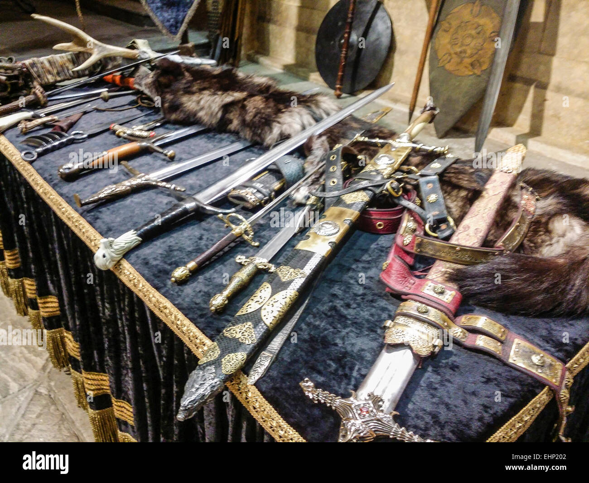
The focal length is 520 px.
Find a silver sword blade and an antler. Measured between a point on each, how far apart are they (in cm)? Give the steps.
Silver sword blade: pixel (281, 151), depth: about 122.5 cm
Antler: pixel (86, 44), depth: about 167.6 cm
Offset across the image: about 76.2 cm
Depth offset = 167.6 - 122.5 = 45.1 cm
Distance = sqrt(offset across the image^2 + depth offset^2) = sqrt(76.2^2 + 45.1^2) = 88.5 cm
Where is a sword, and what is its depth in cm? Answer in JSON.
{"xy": [292, 275], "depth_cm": 87.5}
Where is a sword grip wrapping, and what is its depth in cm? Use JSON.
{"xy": [99, 161], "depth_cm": 123.2}
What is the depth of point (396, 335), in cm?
79.2
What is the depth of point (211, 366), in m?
0.771
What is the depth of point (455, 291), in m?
0.839
